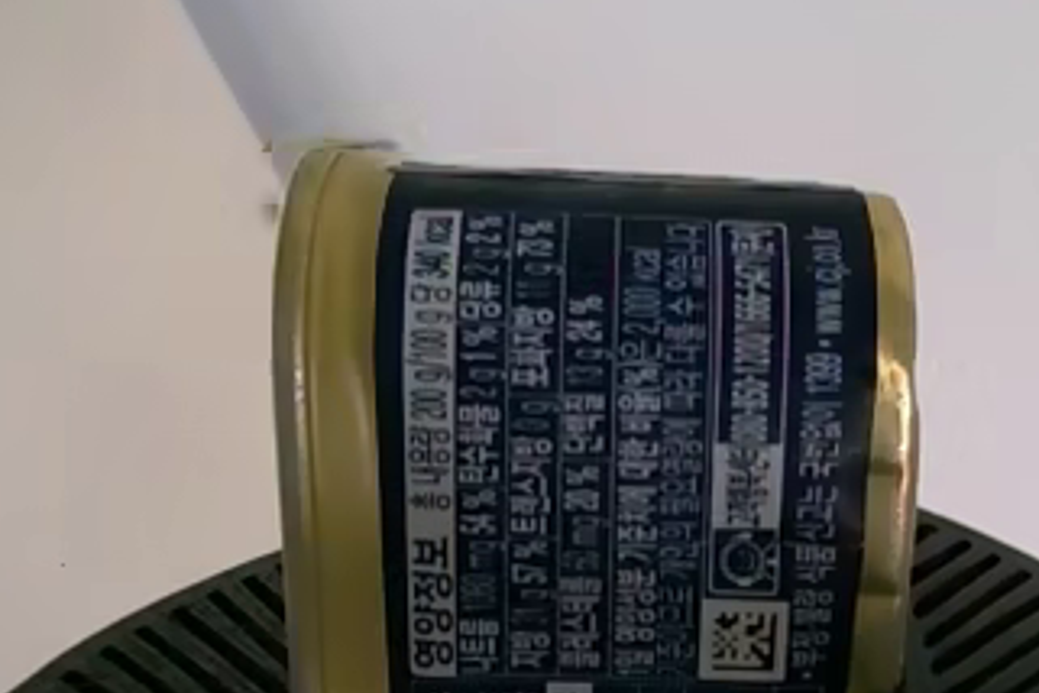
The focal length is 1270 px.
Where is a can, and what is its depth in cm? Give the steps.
Location: (597, 416)
Edges: (292, 654), (901, 654)
Span in the image = 901 − 292 = 609 px
Real span ≈ 4.7 cm
Depth = focal length × real span ÷ span in the image = 1270 × 4.7 ÷ 609 = 9.8 cm
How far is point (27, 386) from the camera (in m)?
0.544
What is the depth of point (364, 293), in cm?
9.1
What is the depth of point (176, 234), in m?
0.624
